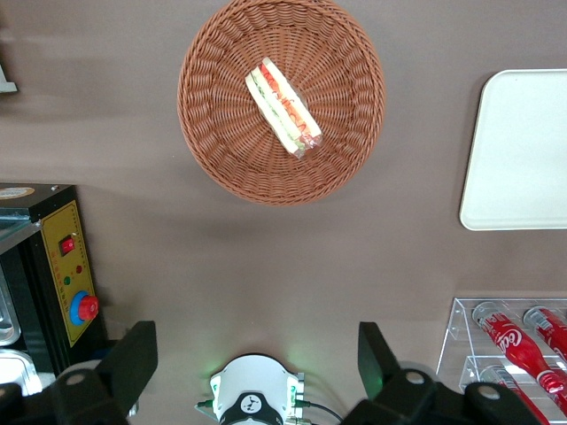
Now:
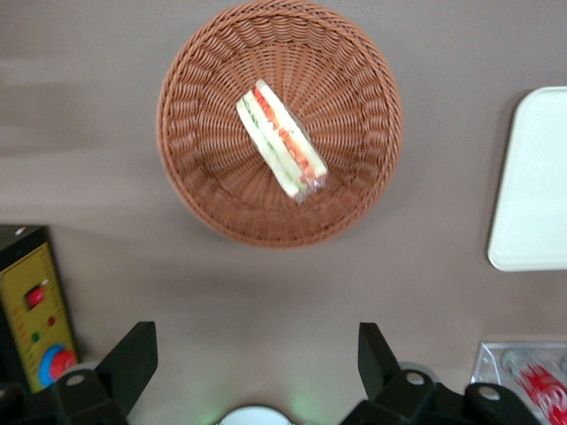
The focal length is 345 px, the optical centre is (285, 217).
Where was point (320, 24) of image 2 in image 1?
[317, 10]
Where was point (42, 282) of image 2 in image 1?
[72, 234]
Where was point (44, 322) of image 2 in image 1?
[74, 269]
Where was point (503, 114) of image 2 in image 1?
[472, 93]
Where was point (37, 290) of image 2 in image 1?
[68, 240]
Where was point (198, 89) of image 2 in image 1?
[212, 65]
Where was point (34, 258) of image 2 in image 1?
[66, 212]
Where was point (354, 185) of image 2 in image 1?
[345, 151]
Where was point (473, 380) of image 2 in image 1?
[447, 331]
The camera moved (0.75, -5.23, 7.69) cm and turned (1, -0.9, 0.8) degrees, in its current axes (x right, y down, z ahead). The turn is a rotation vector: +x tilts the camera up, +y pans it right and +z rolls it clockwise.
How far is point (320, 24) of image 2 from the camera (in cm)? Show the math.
Match in image 1: (317, 10)
Lens distortion: small
With the camera's turn undone = (317, 10) rotated by (-1, 0.9, -0.8) degrees = (319, 17)
Disparity in y = 17 - 24 = -7 px, too small to triangulate
Depth by eye ~ 36.5 cm
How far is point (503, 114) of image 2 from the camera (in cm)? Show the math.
Match in image 1: (472, 93)
Lens distortion: small
With the camera's turn undone = (472, 93) rotated by (-1, 0.9, -0.8) degrees = (476, 96)
Disparity in x = 476 - 503 = -27 px
Pixels from centre = 476 - 285 = 191 px
Depth = (focal length * move right - pixels from centre * move ahead) / disparity = (345 * 0.75 - 191 * 7.69) / (-27) = (258.75 - 1468.79) / (-27) = -1210.04 / (-27) = 44.8 cm
